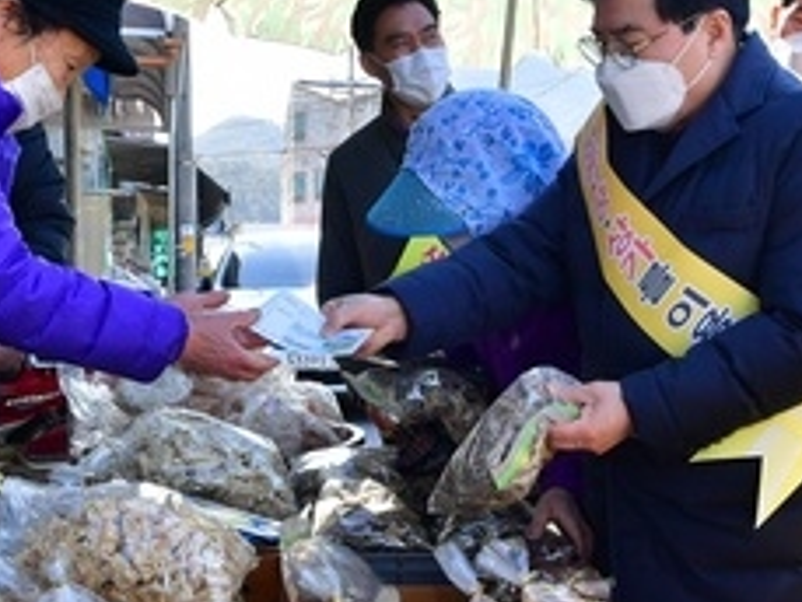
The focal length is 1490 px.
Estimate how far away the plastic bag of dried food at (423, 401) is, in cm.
284.8
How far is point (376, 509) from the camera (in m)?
2.71
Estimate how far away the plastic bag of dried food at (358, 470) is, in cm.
303.4
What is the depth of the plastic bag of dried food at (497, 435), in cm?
214.6
